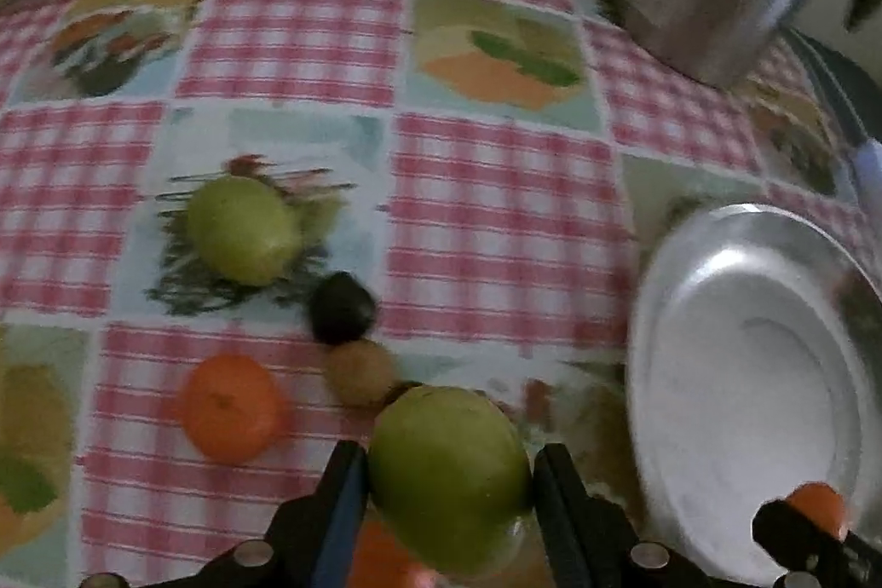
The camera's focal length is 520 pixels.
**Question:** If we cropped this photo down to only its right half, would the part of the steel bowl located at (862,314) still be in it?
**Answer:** yes

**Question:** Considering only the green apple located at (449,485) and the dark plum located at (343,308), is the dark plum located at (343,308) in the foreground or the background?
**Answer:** the background

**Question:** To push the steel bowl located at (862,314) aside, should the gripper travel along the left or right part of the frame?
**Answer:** right

